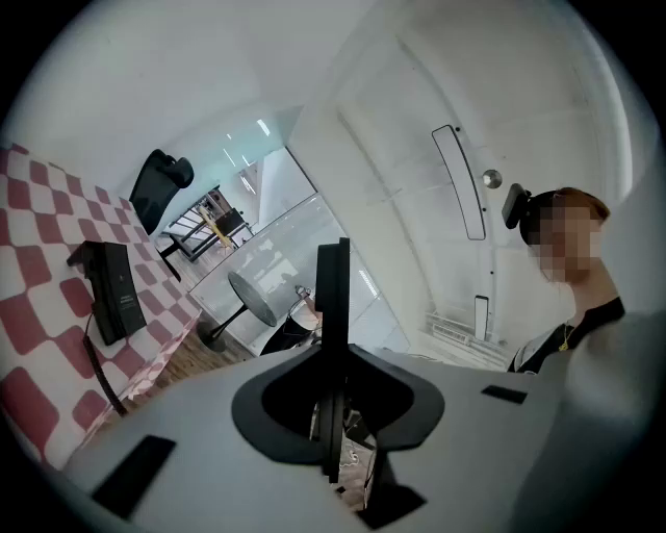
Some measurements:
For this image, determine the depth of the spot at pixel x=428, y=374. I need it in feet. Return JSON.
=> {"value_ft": 0.2}
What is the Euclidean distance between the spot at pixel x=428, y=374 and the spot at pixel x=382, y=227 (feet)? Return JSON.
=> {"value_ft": 9.1}
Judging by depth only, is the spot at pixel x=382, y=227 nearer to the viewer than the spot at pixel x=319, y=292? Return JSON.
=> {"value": false}
